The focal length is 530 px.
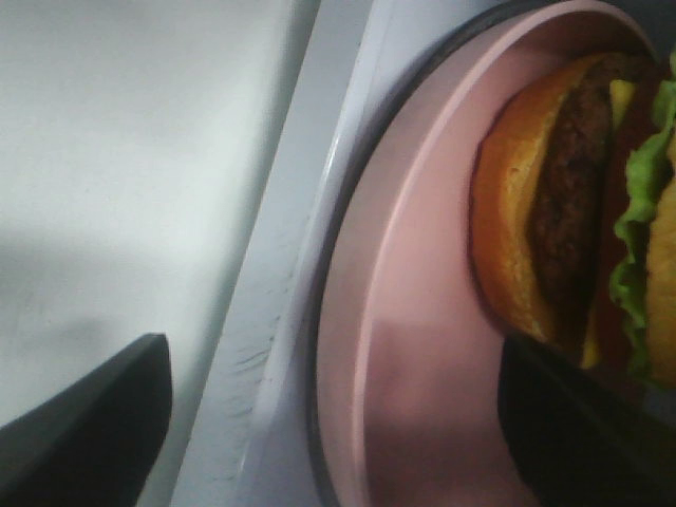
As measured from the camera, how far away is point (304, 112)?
16.2 cm

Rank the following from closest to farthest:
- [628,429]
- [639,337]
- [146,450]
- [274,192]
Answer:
[628,429], [146,450], [639,337], [274,192]

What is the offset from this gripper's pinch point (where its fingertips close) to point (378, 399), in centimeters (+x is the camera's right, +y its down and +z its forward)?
(1.3, 2.2, 4.8)

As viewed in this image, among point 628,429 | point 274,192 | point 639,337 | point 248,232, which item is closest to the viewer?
point 628,429

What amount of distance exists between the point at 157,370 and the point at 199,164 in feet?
0.28

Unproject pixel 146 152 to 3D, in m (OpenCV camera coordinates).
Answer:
(-0.059, -0.025, 0.164)

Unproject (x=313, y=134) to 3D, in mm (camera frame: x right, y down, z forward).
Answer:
(-7, -29, 156)

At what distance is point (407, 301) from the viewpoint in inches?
6.72

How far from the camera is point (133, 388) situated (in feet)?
0.32

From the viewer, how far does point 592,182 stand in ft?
0.49

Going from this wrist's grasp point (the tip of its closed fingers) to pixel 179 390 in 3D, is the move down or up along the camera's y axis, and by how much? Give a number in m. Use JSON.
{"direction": "down", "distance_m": 0.023}

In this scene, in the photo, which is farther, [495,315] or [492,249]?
[495,315]

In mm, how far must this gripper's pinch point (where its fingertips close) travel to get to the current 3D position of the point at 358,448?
17

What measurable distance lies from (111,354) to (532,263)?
13.4 cm

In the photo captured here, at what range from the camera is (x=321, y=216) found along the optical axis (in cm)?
14.8

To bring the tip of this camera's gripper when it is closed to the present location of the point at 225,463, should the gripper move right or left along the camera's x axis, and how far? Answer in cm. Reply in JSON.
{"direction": "left", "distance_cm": 3.2}

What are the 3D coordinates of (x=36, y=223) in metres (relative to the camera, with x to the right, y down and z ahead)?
(-0.084, -0.003, 0.147)

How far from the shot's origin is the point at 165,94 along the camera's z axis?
0.17 metres

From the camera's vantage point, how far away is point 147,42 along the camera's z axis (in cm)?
15.9

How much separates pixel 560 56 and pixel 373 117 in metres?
0.08

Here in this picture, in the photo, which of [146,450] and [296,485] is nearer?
[146,450]

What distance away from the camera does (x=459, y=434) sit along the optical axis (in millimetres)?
197

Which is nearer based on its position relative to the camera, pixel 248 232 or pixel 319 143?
pixel 319 143

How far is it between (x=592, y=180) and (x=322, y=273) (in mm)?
80

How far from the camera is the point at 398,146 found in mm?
131

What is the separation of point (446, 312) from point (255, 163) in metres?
0.09

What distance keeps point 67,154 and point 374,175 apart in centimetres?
8.7
